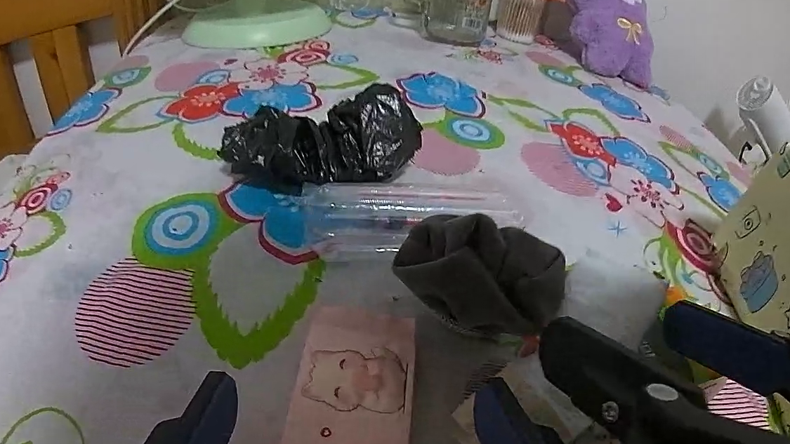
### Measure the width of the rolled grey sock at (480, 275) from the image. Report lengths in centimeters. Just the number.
3.7

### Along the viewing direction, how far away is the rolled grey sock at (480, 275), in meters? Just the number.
0.129

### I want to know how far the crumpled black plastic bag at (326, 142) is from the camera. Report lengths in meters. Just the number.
0.217

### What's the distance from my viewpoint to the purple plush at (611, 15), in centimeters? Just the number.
41.0

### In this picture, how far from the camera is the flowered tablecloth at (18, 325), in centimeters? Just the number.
15.4

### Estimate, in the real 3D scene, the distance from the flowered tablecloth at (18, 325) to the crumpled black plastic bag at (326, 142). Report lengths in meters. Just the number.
0.179

